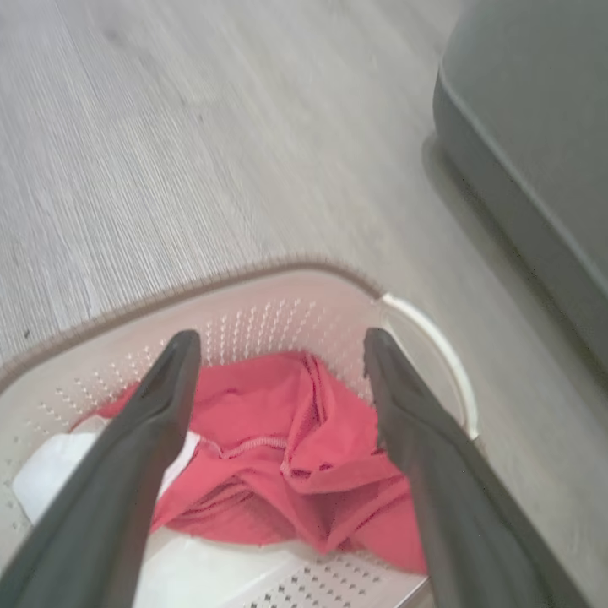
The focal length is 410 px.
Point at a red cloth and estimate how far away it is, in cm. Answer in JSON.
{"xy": [287, 478], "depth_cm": 31.0}
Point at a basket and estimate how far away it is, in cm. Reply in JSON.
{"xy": [295, 305], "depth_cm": 35.4}
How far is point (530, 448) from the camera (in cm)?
45.5
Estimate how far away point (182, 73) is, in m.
0.598
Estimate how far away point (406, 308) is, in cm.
29.6
